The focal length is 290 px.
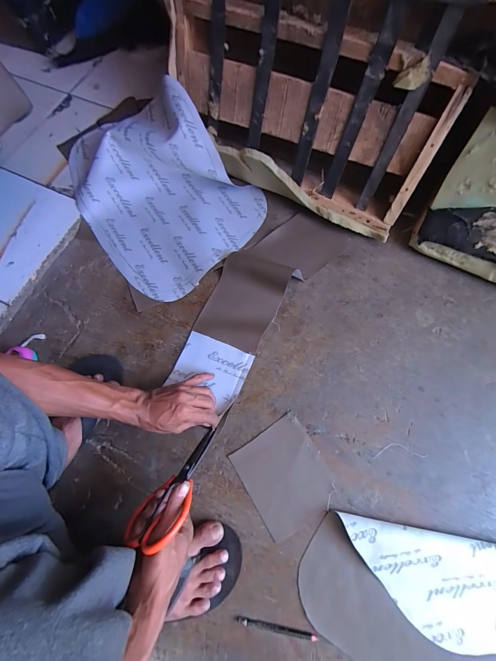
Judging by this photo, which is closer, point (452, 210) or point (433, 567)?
point (433, 567)

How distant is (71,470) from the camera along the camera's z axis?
533 millimetres

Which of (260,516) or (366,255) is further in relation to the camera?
(366,255)

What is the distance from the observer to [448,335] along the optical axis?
0.583 m

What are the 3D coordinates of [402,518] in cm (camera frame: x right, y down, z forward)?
(25.8, 31.4, 48.7)

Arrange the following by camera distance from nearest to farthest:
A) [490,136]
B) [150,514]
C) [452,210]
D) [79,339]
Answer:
[150,514] < [490,136] < [452,210] < [79,339]

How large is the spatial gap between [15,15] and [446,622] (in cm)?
161.4

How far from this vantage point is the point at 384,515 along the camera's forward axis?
489 millimetres

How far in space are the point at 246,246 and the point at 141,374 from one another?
358 mm

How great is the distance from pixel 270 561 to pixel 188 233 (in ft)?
2.120

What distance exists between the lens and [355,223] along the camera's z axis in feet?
2.096

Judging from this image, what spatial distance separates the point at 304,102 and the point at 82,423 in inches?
28.66

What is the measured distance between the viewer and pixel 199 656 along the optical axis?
1.444 ft

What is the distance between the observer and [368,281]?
0.625m

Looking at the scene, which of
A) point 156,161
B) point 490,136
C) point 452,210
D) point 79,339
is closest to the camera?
point 490,136

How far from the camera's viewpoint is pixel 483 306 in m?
0.594

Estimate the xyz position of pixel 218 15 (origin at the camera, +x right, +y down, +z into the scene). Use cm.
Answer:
(-5.2, -55.6, 51.5)

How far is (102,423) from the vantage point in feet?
1.828

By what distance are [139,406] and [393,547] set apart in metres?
0.449

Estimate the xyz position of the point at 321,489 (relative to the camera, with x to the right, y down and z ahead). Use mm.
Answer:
(127, 273, 502)

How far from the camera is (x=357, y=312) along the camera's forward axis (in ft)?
1.991

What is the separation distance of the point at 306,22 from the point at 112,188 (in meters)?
0.507

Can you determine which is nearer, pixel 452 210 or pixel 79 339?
pixel 452 210
